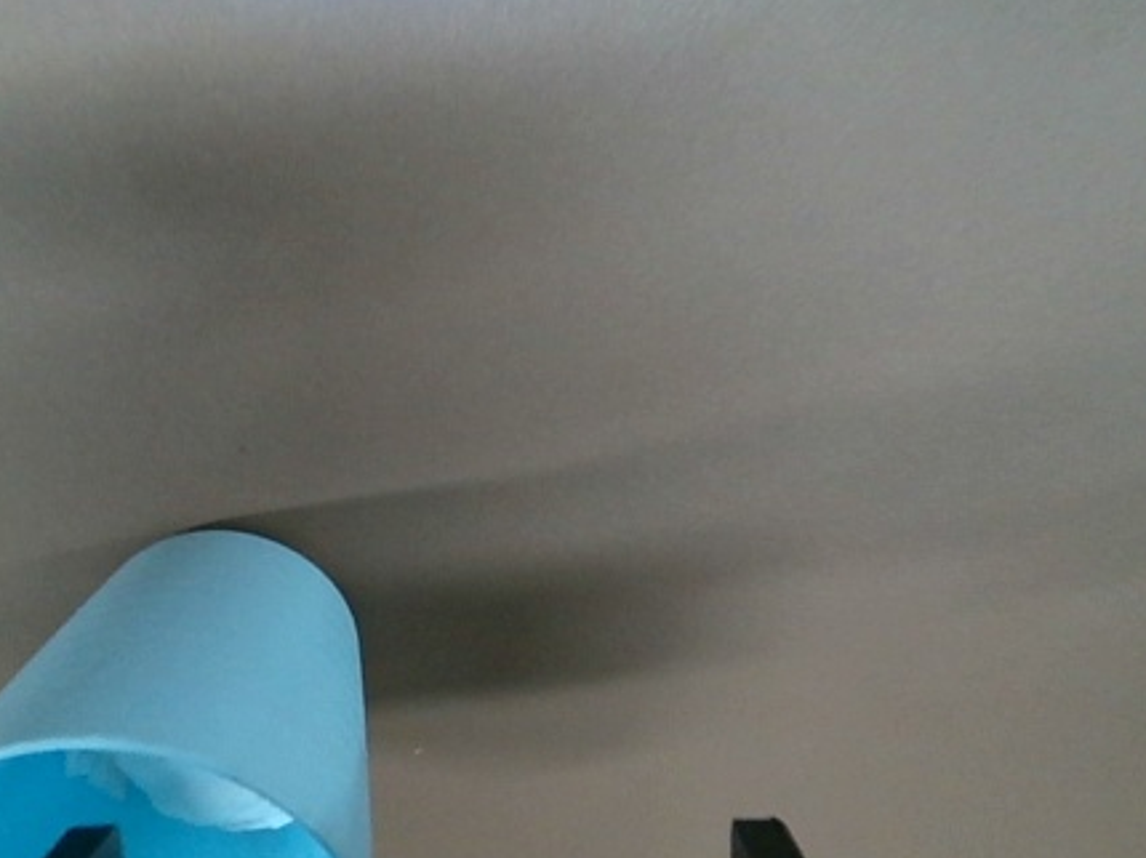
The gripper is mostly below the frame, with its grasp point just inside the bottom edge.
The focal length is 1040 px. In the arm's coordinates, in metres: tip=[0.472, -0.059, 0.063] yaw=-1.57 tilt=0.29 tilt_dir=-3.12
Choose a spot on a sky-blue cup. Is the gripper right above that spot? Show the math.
Sky-blue cup: at (187, 715)
Going straight down, the gripper lands at: (444, 610)
Offset right in the image: about -0.034 m
Offset up in the image: about 0.027 m, after correcting for the viewing angle (in raw pixels, the point is below the landing spot)
Image right, in the arm's axes = (cos(yaw), sin(yaw)) = (cos(-1.57), sin(-1.57)) = (0.001, -1.000)
Image up, in the arm's axes = (-sin(yaw), cos(yaw)) = (1.000, 0.001)
Move = offset right * image right + offset up * image up = -0.034 * (0.001, -1.000) + 0.027 * (1.000, 0.001) = (0.027, 0.034) m
Target = tip + move = (0.472, -0.059) + (0.027, 0.034) = (0.499, -0.025) m
Length of the move = sqrt(0.027^2 + 0.034^2) = 0.043 m
Lined up (within 0.02 m)? 0.043 >= 0.02, so no
